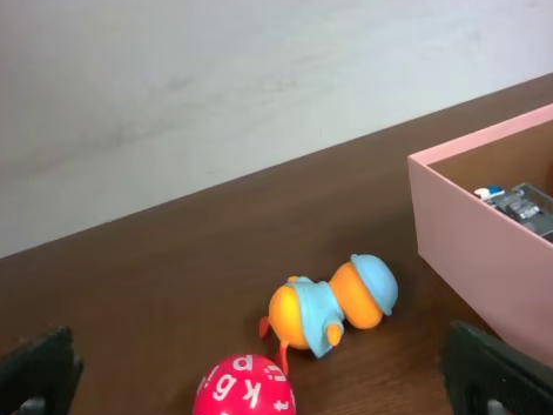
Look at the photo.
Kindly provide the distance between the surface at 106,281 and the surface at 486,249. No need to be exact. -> 421 millimetres.
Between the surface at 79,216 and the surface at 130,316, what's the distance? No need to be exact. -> 297 millimetres.
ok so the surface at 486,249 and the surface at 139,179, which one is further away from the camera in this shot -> The surface at 139,179.
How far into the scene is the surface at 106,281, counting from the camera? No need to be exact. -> 472 millimetres.
